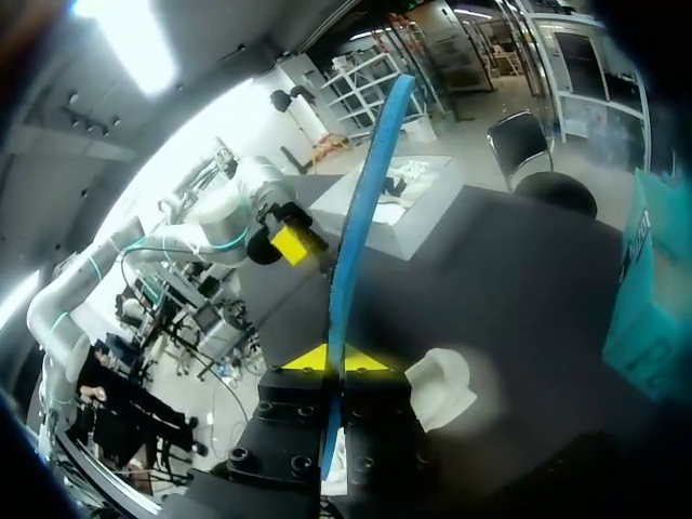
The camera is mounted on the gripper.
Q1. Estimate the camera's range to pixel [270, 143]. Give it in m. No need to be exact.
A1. About 4.14 meters

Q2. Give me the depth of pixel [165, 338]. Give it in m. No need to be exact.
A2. About 2.08 meters

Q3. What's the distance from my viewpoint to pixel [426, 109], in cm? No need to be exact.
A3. About 264 centimeters

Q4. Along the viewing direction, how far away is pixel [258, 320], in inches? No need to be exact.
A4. About 25 inches

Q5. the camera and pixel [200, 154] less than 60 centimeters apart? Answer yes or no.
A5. No

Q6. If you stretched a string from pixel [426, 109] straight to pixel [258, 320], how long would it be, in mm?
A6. About 3500 millimeters

